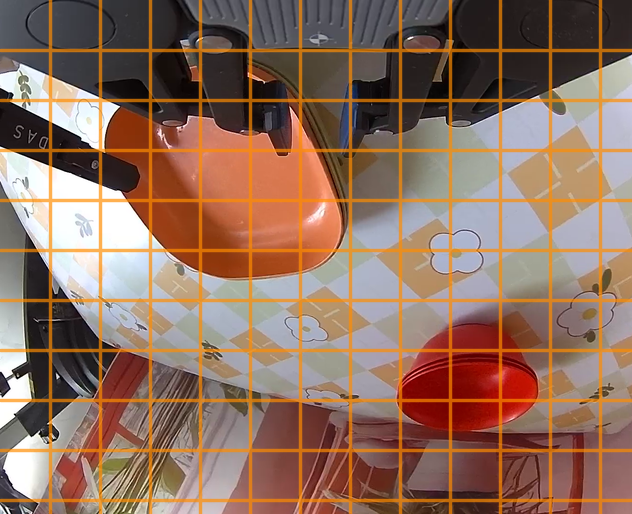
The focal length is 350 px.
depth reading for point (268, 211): 231 millimeters
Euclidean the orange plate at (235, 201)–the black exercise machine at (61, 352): 731 millimeters
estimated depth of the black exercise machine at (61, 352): 645 millimeters
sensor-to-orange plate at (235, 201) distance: 233 millimeters
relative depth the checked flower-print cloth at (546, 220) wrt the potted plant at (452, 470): -230 millimeters
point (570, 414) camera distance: 327 millimeters
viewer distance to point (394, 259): 256 millimeters
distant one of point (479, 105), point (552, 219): point (552, 219)
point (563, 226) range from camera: 196 millimeters
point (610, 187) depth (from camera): 167 millimeters
